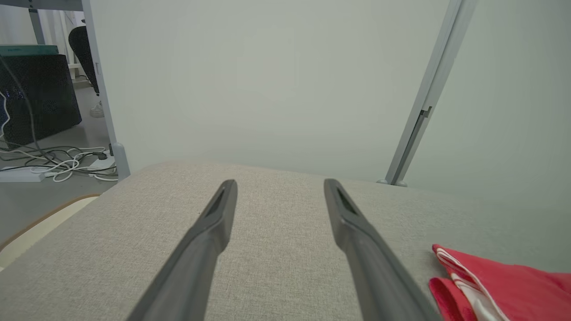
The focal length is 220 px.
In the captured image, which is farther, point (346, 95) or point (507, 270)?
point (346, 95)

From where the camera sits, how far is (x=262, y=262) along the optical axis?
0.797 ft

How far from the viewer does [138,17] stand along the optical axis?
590 millimetres

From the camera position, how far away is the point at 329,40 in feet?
1.945

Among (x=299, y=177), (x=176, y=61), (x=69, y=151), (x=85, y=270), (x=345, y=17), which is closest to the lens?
(x=85, y=270)

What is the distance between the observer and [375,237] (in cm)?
7.1

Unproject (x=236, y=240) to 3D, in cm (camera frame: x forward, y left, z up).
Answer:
(26.6, 6.3, -8.9)

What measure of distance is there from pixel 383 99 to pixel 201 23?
1.855 feet

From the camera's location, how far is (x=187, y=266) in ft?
0.205

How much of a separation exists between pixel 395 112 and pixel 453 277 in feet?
1.807

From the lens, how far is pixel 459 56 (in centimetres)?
59.0

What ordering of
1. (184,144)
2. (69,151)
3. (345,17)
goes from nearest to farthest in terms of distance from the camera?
(345,17) → (184,144) → (69,151)

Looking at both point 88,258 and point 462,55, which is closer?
point 88,258

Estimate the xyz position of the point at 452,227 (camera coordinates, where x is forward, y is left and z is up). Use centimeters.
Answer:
(33.8, -26.2, -9.4)

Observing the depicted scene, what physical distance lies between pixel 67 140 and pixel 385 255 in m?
1.776

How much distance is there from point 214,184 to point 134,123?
1.882ft

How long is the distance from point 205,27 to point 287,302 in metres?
0.690

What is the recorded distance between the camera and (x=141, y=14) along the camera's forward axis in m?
0.585

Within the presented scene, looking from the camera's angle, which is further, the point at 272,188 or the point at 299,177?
the point at 299,177

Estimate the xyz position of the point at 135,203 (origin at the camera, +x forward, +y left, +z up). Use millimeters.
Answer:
(320, 227, -52)

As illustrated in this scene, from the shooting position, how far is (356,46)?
594mm

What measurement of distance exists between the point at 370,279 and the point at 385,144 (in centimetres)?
72.6

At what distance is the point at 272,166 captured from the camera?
76.8 centimetres
